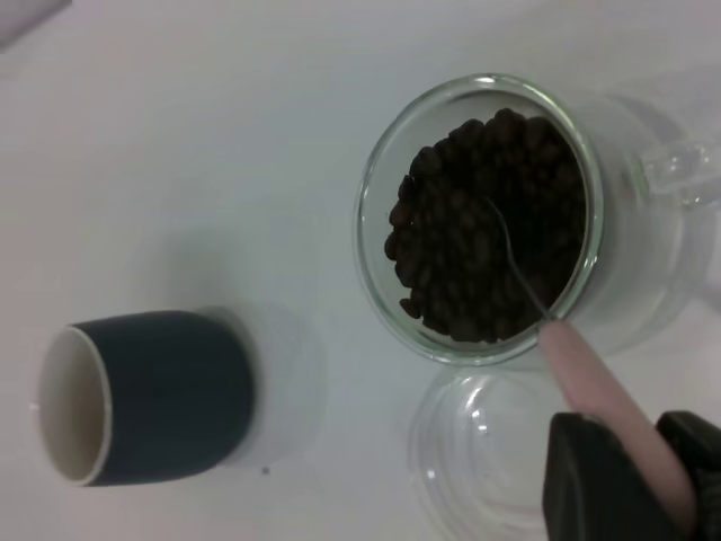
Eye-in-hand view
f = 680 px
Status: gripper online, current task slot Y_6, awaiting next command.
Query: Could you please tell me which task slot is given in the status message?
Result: The current task slot is Y_6.
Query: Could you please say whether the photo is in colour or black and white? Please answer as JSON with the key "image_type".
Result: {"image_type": "colour"}
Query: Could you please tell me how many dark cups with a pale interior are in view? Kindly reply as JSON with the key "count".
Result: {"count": 1}
Query: depth of the beans near 473,237
Measure in m. Round it. Leave out the unit.
Result: 0.22
Query: which is nearer, point 20,497 or point 704,313
Result: point 704,313
Query: Is the distance from the camera to point 27,475 smaller than the distance from the camera to point 604,335? Write 1 for yes and 0 for no.
Result: 0
Query: What's the range from the camera to point 198,55 (m)? Round it. Leave out the unit.
Result: 0.42
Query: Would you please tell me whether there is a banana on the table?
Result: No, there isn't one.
